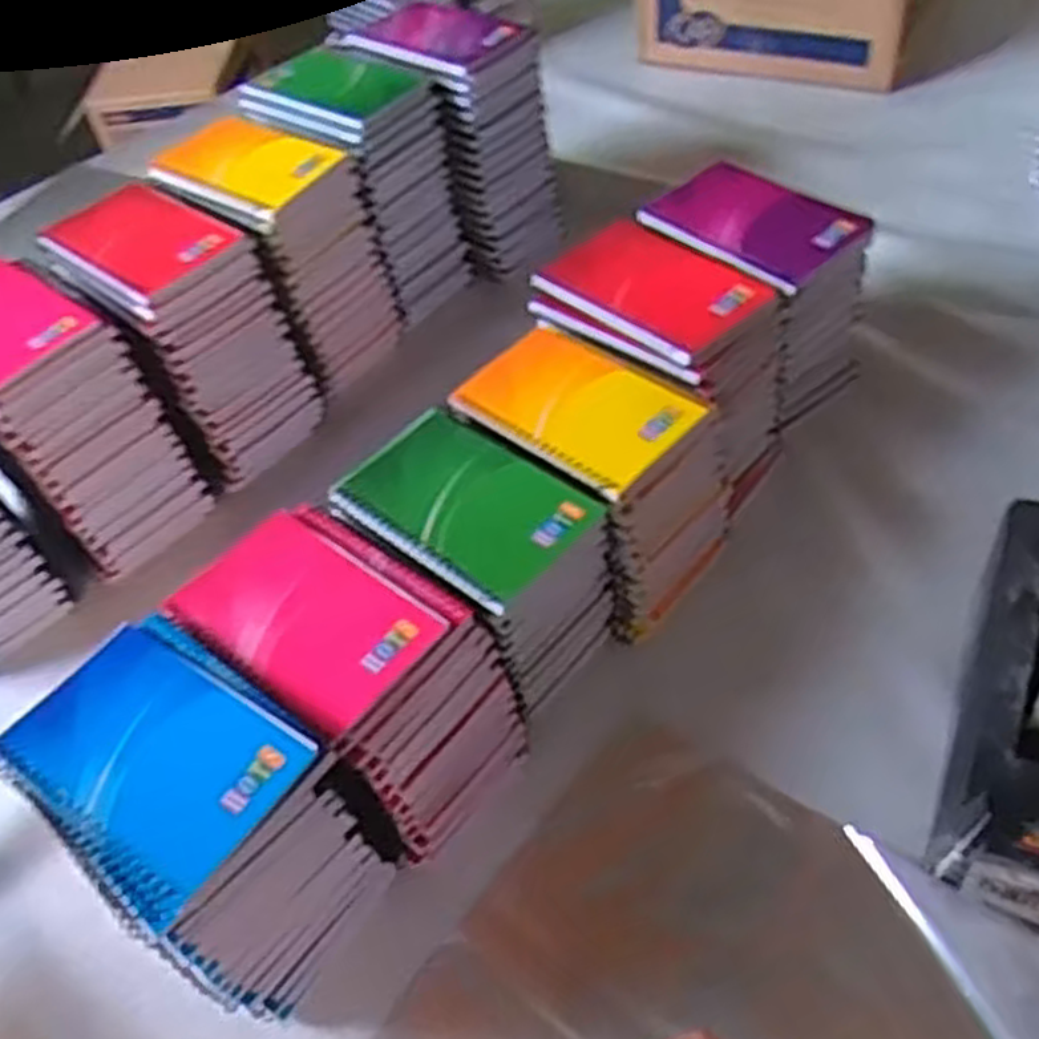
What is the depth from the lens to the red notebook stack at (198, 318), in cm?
71.7
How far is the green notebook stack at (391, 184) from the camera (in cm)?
82.0
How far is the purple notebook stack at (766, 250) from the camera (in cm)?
71.4
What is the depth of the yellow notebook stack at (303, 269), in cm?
79.7
